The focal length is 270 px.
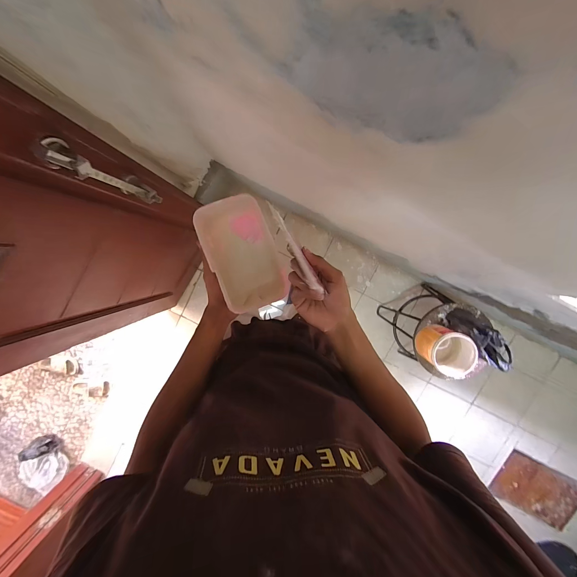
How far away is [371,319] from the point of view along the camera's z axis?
5.068ft

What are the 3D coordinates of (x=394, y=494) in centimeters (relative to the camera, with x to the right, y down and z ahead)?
(9.3, 18.2, 23.5)

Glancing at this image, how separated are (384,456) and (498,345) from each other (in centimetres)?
96.1

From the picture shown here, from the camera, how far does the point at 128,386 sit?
1.682m

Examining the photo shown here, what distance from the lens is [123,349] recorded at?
1658 mm

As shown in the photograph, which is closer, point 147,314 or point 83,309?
point 83,309

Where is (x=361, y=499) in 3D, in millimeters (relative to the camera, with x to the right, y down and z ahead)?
(61, 175, 222)

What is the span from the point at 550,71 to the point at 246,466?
44.1 centimetres

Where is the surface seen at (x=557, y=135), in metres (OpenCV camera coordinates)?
(0.572, -0.324, 0.565)

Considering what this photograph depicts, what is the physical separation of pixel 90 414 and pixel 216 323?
180.1 cm

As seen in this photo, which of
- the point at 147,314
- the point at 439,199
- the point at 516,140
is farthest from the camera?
the point at 147,314

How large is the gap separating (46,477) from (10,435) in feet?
1.217

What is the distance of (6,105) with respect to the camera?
36.0 centimetres

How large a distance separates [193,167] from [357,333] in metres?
0.973

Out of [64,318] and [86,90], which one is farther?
[64,318]

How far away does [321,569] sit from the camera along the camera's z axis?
17.0 cm

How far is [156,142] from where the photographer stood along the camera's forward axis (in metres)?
0.839

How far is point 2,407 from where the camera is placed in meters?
1.651

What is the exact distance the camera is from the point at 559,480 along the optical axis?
170.5 cm

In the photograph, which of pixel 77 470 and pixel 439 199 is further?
pixel 77 470

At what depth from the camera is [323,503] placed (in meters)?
0.214

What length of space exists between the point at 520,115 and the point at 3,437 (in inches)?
114.04

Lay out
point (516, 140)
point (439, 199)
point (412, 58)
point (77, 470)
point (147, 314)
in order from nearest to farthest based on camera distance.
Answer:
point (412, 58)
point (516, 140)
point (439, 199)
point (147, 314)
point (77, 470)
